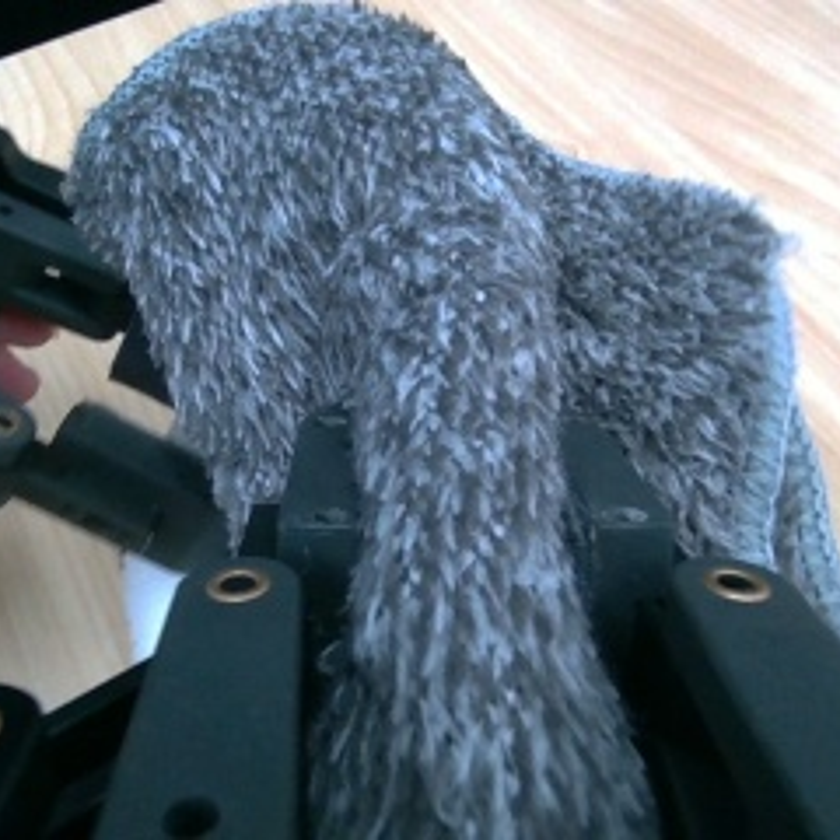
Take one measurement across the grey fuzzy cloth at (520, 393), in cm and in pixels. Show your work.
Physical size ~ 9.1 cm
Edges: (229, 509), (782, 291)
Size in the image = sqrt((782 - 229)**2 + (509 - 291)**2) = 594 px
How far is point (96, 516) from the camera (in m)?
0.14
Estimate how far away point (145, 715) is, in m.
0.06
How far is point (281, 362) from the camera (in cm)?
10.4
